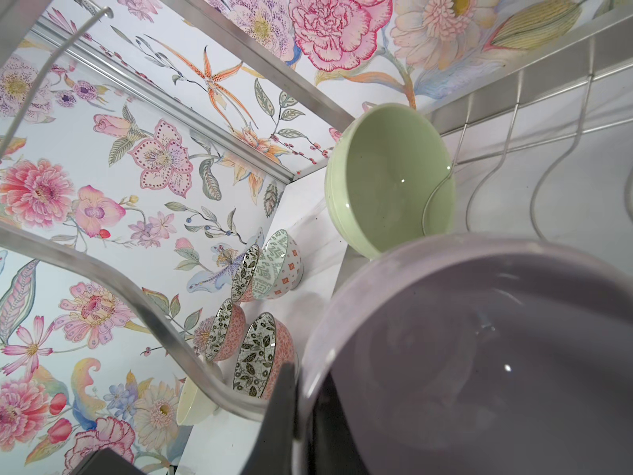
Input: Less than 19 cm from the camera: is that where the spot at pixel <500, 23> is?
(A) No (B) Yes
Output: (A) No
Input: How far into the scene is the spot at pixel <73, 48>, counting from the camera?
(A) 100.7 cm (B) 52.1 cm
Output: (B) 52.1 cm
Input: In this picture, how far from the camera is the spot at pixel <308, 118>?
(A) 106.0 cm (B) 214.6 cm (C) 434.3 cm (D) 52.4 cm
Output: (D) 52.4 cm
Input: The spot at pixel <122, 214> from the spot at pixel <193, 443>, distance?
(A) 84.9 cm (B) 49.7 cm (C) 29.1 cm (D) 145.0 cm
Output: (B) 49.7 cm
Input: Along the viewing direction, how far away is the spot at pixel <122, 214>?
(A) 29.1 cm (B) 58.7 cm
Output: (B) 58.7 cm
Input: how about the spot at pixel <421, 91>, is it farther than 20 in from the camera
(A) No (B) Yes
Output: (A) No
